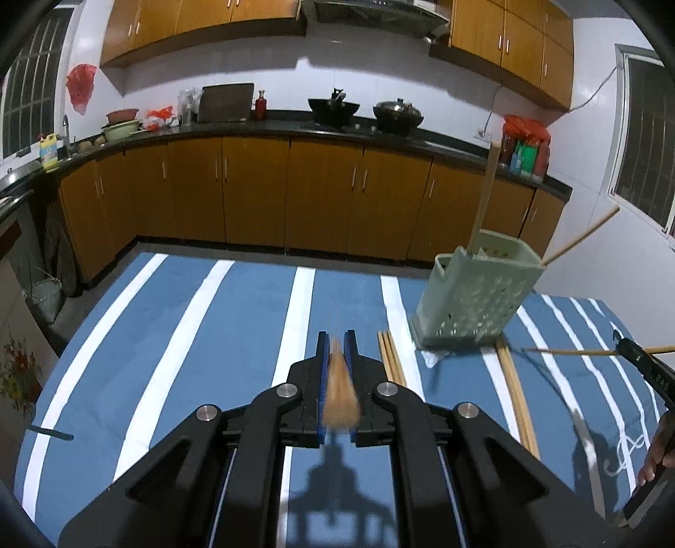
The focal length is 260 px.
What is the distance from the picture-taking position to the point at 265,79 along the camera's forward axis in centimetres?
141.6

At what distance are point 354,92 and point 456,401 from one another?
188.0 cm

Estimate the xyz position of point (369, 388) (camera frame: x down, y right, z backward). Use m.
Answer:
(0.037, 0.011, -0.078)

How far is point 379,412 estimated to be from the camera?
6.8 cm

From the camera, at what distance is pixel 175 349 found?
247mm

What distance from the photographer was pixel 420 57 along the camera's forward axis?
131.0 centimetres

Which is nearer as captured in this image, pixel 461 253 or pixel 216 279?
pixel 461 253

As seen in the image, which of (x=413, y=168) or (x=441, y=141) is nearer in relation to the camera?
(x=413, y=168)

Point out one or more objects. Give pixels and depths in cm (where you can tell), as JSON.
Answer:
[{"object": "green perforated holder", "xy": [473, 295], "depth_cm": 25.2}, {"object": "desk", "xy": [211, 337], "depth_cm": 27.2}, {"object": "kitchen counter", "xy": [295, 127], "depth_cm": 127.3}, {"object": "chopstick", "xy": [340, 396]}]

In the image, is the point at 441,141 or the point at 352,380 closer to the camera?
the point at 352,380

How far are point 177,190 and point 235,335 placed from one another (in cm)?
145.6

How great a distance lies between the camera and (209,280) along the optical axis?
349mm

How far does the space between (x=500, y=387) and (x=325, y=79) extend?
1918 millimetres

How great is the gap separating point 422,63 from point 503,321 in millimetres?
1929

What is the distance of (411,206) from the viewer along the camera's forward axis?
1409mm

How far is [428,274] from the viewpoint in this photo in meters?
1.635

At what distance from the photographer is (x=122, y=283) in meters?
0.310

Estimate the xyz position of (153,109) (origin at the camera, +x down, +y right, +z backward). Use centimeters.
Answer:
(-135.6, -151.0, -141.6)
